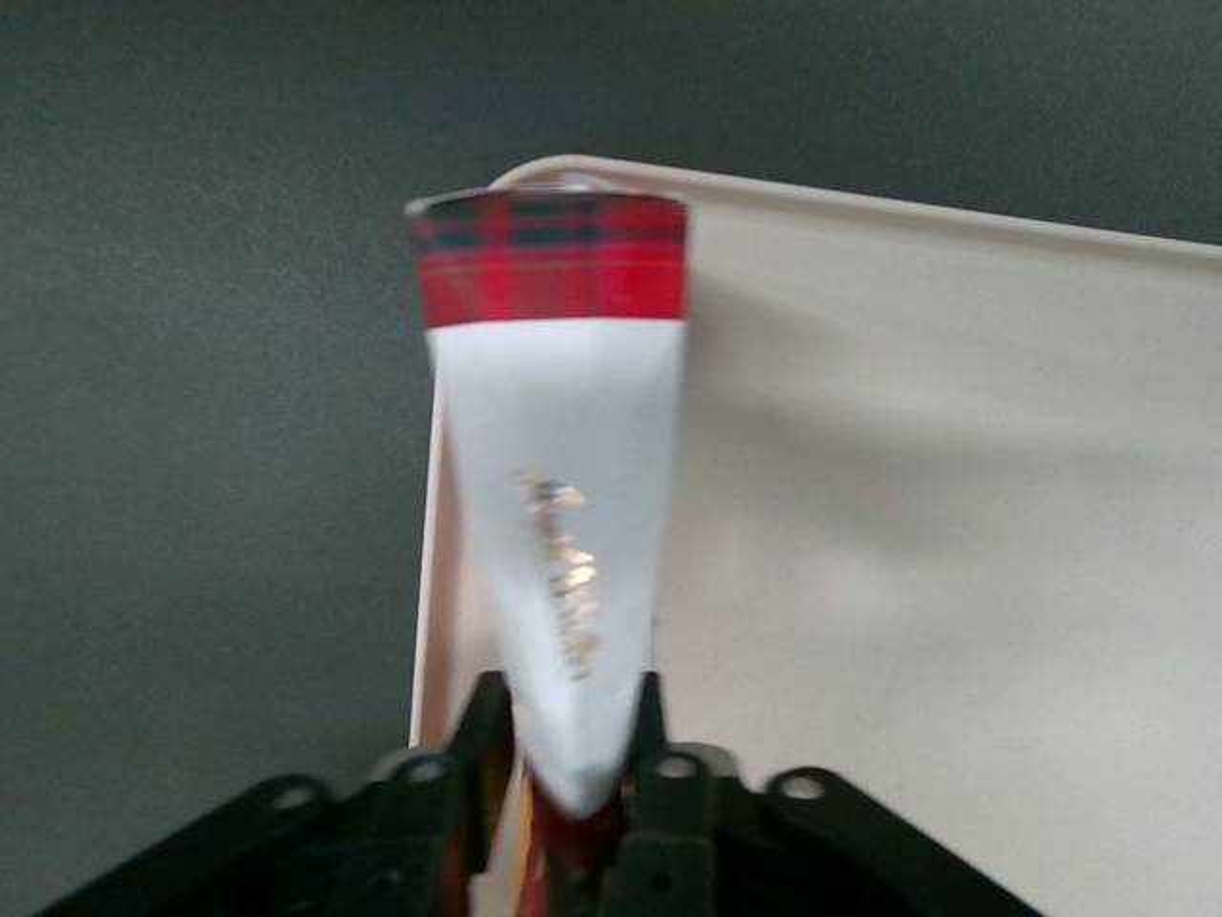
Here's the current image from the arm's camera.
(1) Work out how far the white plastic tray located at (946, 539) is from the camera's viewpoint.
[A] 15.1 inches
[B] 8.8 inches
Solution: [B]
